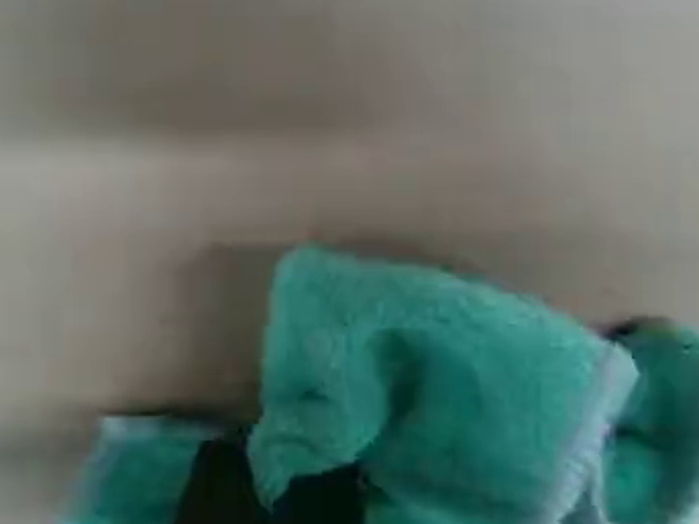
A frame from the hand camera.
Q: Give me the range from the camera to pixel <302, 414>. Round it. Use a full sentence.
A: The distance from the camera to pixel <302, 414> comes out to 14 centimetres.
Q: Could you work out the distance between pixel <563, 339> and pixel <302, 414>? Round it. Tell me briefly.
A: The straight-line distance between pixel <563, 339> and pixel <302, 414> is 5 centimetres.
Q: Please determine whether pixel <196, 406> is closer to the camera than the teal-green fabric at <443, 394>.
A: no
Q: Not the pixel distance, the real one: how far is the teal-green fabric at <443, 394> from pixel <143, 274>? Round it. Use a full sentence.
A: The distance separating the teal-green fabric at <443, 394> and pixel <143, 274> is roughly 6 centimetres.
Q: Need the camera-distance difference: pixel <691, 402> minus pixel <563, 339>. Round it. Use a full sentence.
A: From the camera, pixel <691, 402> is more distant than pixel <563, 339> by 3 centimetres.
